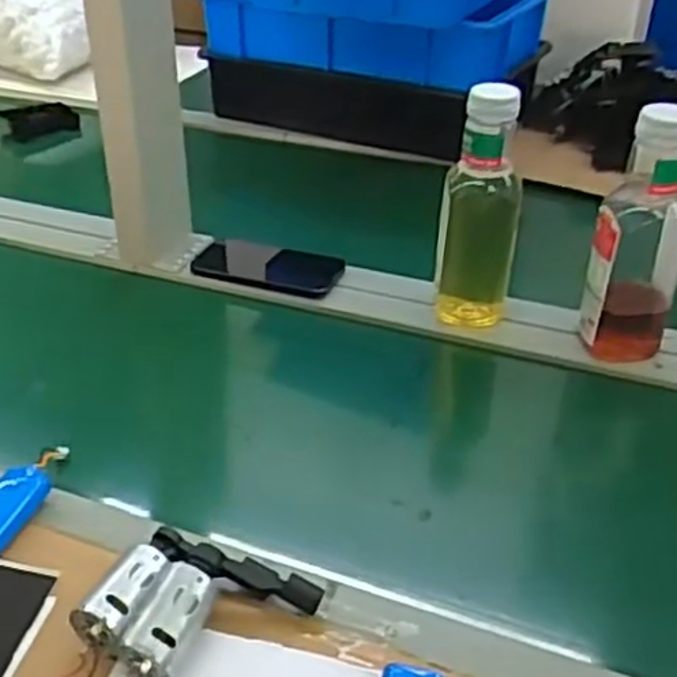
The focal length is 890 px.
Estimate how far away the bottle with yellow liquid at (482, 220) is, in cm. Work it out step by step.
Edge pixels: (496, 82), (464, 328)
Real span ≈ 20.9 cm
Span in the image = √((496 - 464)² + (328 - 82)²) = 248 px
Distance = focal length · real span / span in the image = 890 · 20.9 / 248 = 75.0 cm
